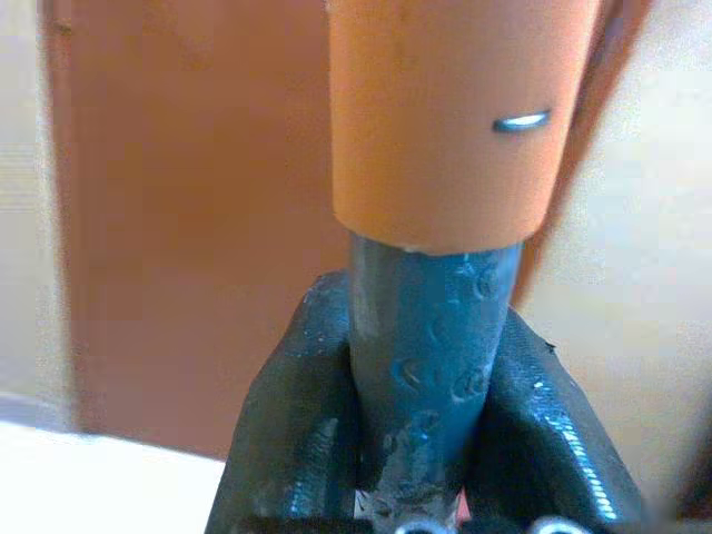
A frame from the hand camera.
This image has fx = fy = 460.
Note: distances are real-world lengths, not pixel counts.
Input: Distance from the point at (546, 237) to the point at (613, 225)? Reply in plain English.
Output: The direct distance between the point at (613, 225) and the point at (546, 237) works out to 4.0 inches.
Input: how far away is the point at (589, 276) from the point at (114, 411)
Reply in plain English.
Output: From the point at (114, 411) to the point at (589, 276) it is 38.0 inches.
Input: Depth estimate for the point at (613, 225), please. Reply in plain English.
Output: The depth of the point at (613, 225) is 28.4 inches.
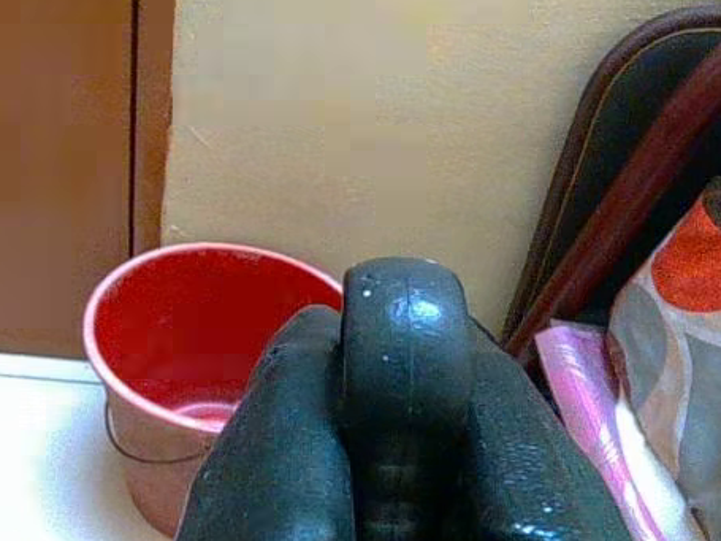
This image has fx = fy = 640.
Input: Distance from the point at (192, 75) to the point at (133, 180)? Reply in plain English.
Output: The direct distance between the point at (133, 180) and the point at (192, 75) works out to 5.9 inches.
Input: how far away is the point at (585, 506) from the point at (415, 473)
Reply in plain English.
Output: From the point at (415, 473) to the point at (585, 506) it is 0.6 inches.
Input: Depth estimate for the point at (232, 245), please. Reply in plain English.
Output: The depth of the point at (232, 245) is 29.7 inches.
